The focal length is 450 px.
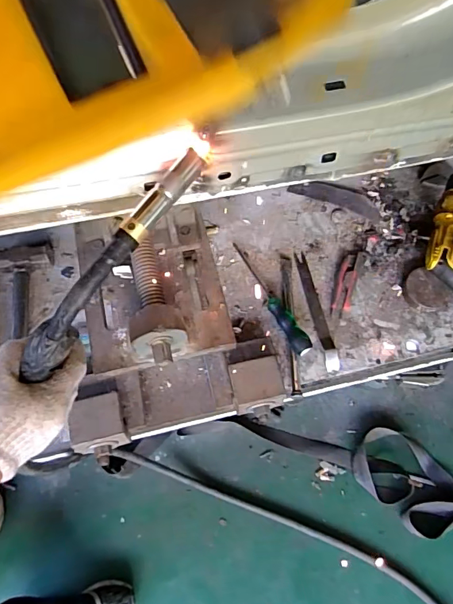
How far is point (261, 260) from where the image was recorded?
87.0cm

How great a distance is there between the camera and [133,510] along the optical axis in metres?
1.150

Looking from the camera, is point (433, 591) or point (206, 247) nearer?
point (206, 247)

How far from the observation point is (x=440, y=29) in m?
0.412

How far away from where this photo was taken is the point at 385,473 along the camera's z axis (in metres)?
1.196

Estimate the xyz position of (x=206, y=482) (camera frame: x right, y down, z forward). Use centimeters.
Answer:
(-5.2, 47.1, 117.7)

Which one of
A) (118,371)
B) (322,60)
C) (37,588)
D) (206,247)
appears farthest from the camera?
(37,588)

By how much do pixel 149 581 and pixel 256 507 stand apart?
0.309 metres

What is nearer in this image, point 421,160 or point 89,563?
point 421,160

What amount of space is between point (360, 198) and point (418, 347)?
0.327m

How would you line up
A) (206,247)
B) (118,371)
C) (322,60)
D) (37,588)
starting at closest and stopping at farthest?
1. (322,60)
2. (118,371)
3. (206,247)
4. (37,588)

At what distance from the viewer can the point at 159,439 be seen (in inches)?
48.23

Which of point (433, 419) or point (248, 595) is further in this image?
point (433, 419)

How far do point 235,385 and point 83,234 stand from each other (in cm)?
32.9

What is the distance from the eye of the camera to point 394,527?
1.138m

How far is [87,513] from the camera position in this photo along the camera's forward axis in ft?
3.768

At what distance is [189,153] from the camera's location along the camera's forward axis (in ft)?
1.320

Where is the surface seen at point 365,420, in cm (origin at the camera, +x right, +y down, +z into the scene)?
(38.6, 32.8, 125.6)

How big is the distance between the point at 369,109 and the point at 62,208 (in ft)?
1.034

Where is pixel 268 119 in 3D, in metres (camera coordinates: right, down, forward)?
(0.038, -0.164, 0.407)

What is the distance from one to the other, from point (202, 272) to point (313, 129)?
0.228 meters

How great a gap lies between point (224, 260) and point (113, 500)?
718 millimetres

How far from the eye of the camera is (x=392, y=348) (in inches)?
31.36
